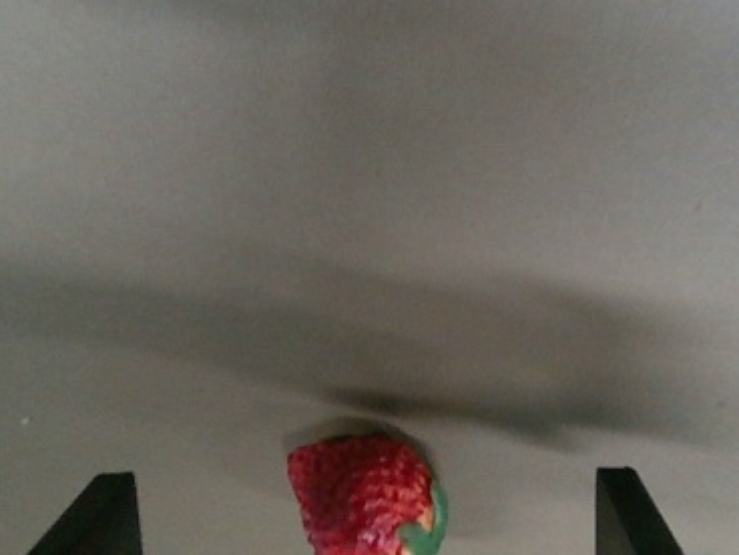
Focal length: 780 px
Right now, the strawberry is 0.5 centimetres from the gripper tips.
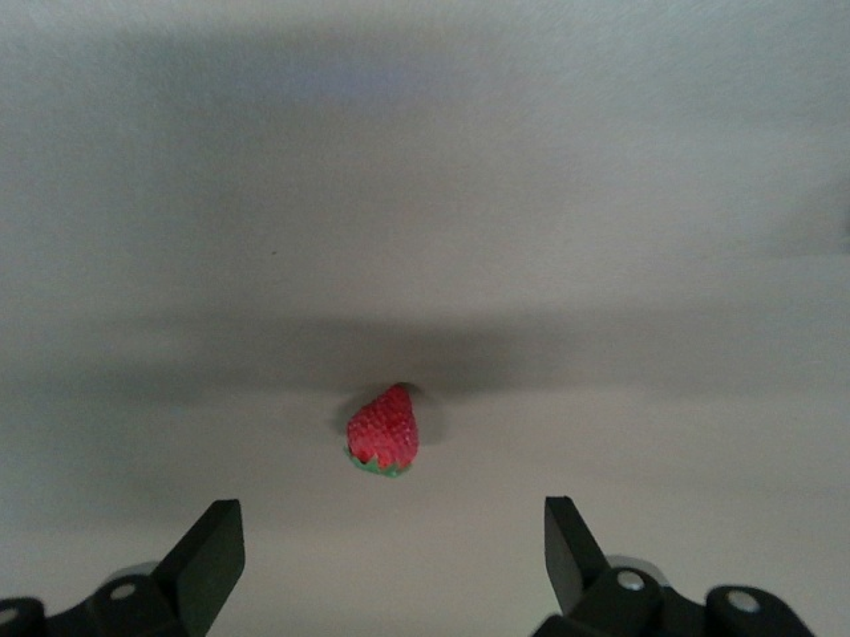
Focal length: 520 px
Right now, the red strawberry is 5.2 centimetres from the gripper tips.
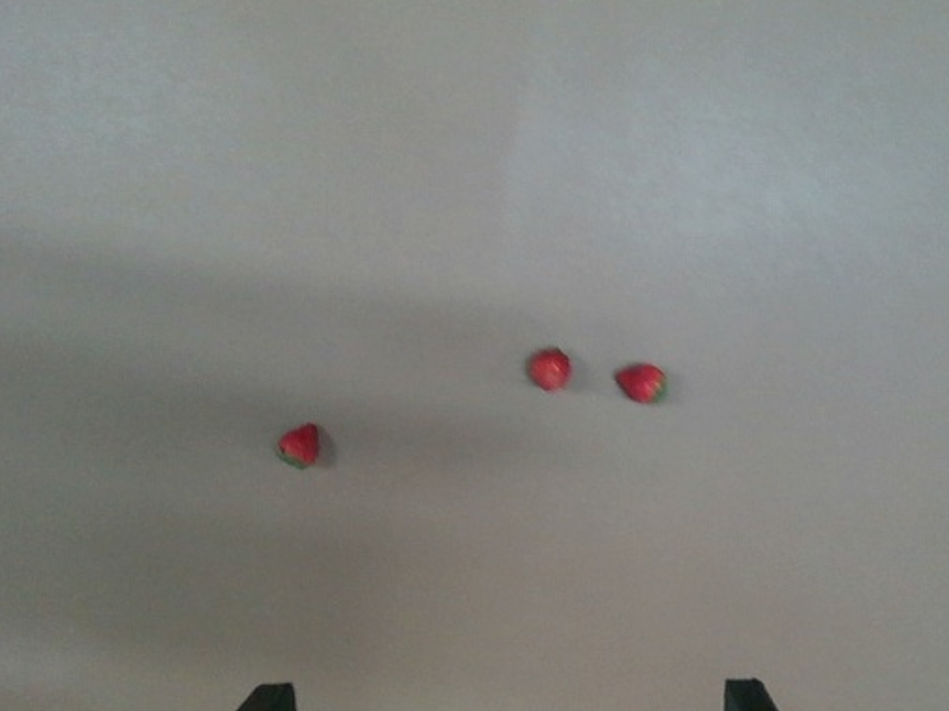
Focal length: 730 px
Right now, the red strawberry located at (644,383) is 41.3 centimetres from the gripper tips.
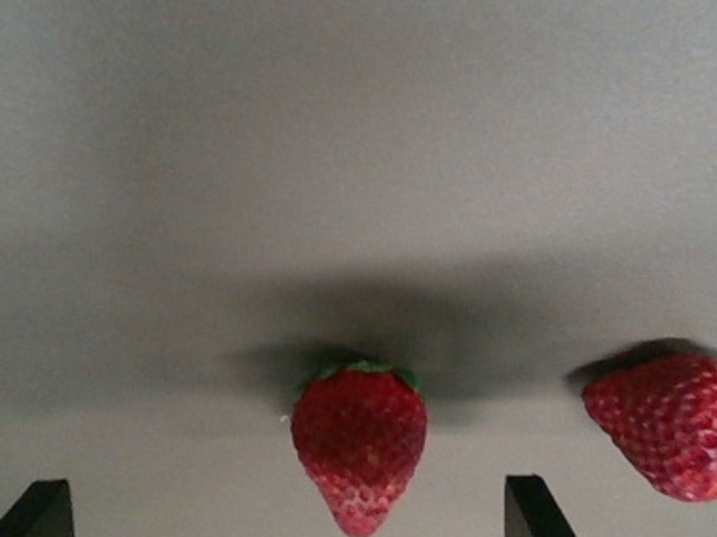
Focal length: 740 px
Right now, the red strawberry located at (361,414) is 2.4 centimetres from the gripper tips.
